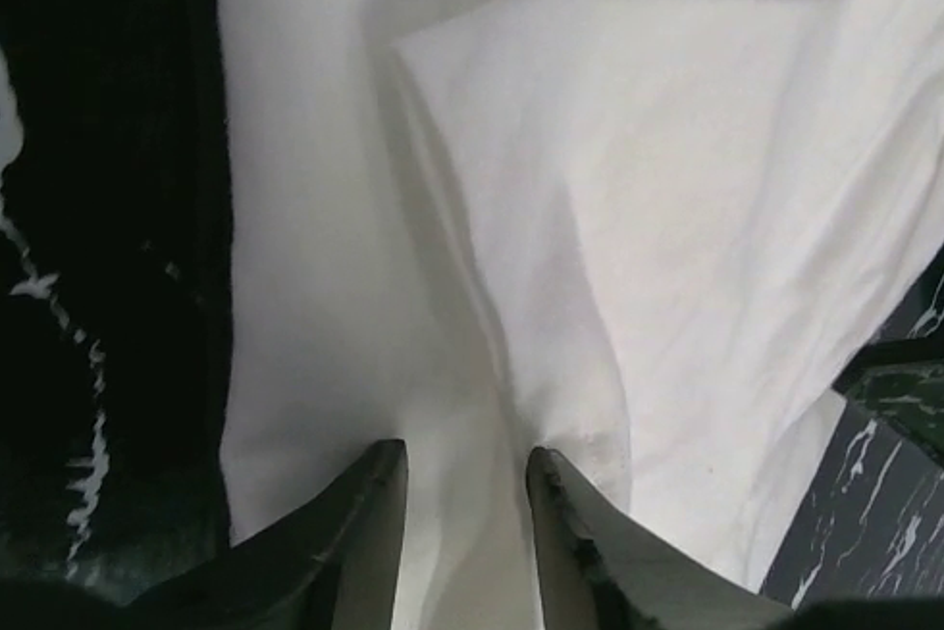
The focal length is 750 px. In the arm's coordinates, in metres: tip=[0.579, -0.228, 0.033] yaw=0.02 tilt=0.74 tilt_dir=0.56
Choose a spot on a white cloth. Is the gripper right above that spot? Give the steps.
White cloth: pixel (694, 157)
Where the gripper would land: (438, 439)
Offset right in the image ≈ 0.068 m
Offset up in the image ≈ 0.050 m
Image right, in the arm's axes = (cos(yaw), sin(yaw)) = (cos(0.02), sin(0.02)) = (1.000, 0.020)
Image up, in the arm's axes = (-sin(yaw), cos(yaw)) = (-0.020, 1.000)
Move = offset right × image right + offset up × image up = 0.068 × (1.000, 0.020) + 0.050 × (-0.020, 1.000) = (0.067, 0.051) m
New position = tip + move = (0.579, -0.228) + (0.067, 0.051) = (0.646, -0.177) m
Distance to move = √(0.067² + 0.051²) = 0.084 m
Lined up (within 0.02 m)? 0.084 ≥ 0.02, so no
